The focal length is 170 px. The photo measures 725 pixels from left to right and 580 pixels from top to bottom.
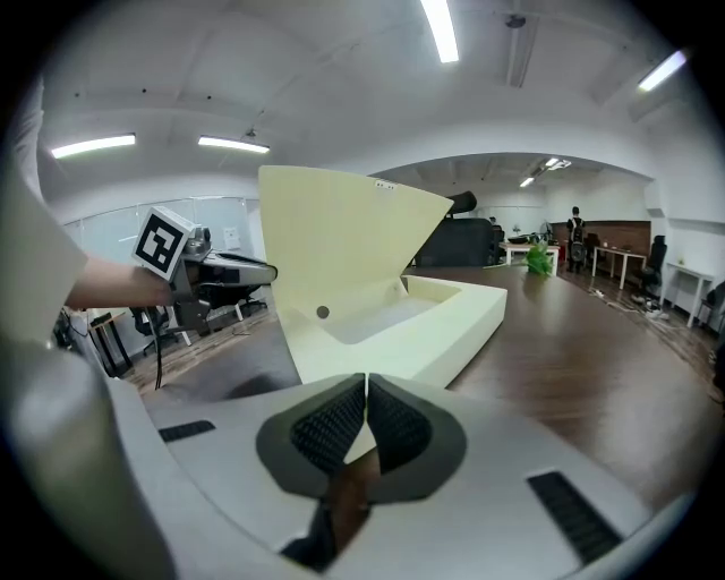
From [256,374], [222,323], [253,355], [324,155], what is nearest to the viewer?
[256,374]

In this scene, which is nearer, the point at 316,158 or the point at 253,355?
the point at 253,355

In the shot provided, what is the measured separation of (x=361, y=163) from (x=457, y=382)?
3526 mm

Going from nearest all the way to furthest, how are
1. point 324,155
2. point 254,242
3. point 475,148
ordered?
point 475,148, point 324,155, point 254,242

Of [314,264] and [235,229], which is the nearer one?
[314,264]

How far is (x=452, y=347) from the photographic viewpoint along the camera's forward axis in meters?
0.141

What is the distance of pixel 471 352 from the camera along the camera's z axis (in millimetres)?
181

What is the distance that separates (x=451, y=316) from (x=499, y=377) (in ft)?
0.298

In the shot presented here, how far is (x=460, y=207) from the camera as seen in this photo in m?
0.917

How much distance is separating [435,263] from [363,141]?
304.4 centimetres

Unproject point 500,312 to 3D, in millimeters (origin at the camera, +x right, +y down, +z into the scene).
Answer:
(211, 34, 230)

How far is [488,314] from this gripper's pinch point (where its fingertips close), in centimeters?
19.1

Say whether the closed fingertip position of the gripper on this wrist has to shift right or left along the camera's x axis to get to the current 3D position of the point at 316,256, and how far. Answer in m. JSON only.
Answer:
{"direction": "left", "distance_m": 0.075}

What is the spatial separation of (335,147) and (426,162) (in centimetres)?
187.1

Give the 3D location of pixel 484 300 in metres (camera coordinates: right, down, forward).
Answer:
(0.169, 0.015, 0.218)

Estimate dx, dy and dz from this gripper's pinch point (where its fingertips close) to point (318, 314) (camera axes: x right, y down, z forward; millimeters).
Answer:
(-86, -7, 213)

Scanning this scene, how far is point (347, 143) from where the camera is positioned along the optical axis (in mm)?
2699

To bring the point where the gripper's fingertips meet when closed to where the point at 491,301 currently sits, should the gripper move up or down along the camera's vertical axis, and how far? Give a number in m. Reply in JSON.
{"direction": "up", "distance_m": 0.037}

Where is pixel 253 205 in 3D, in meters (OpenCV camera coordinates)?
(-2.710, -2.021, 3.380)

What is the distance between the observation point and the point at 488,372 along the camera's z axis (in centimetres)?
16.1

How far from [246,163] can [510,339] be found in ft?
16.702

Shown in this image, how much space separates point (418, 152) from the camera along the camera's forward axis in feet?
7.301

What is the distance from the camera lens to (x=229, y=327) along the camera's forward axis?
220.8 cm

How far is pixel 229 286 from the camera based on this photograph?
19.0 cm

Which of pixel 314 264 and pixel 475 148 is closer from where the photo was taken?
pixel 314 264

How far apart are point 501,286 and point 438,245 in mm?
644

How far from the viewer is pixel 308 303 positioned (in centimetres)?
30.4
